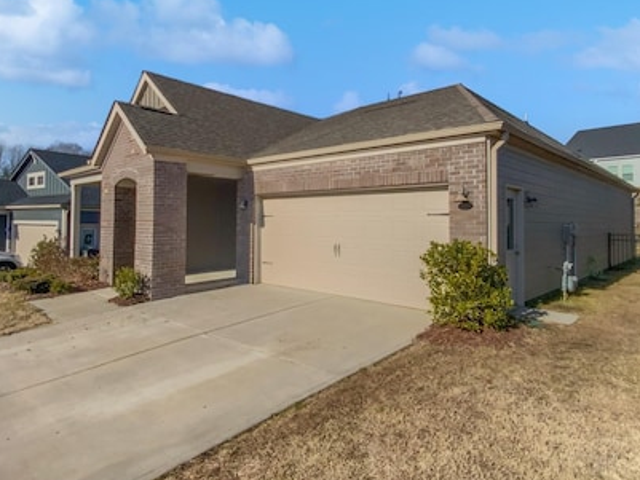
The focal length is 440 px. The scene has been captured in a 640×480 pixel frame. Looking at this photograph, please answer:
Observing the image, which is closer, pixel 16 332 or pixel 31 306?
pixel 16 332

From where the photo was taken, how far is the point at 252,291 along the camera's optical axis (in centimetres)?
1104

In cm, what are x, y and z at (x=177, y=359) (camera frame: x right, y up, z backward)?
(-205, -169, -644)

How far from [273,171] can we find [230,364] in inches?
247

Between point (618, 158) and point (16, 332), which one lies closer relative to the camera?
point (16, 332)

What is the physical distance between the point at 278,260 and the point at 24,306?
5.98 meters

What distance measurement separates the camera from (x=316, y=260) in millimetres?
10809

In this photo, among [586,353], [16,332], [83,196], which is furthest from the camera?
[83,196]

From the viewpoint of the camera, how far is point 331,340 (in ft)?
23.5

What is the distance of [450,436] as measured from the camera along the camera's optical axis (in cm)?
421

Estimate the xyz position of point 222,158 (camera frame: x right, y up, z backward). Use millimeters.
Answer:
(-2572, 2157, -11340)

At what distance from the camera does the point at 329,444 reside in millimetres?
4138

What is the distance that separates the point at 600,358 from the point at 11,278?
45.3 feet

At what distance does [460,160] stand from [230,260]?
9691 mm

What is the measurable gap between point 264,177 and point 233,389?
7.16 meters

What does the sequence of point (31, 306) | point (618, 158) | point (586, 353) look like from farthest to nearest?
1. point (618, 158)
2. point (31, 306)
3. point (586, 353)

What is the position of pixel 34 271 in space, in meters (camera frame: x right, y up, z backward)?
(-8.69, -0.94, -13.09)

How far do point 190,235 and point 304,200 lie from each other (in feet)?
17.0

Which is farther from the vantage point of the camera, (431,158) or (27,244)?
(27,244)

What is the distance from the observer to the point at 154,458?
4.01 m

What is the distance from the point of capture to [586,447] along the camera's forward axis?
4053mm

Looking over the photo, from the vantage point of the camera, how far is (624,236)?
56.7 feet

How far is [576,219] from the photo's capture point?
12.7 metres
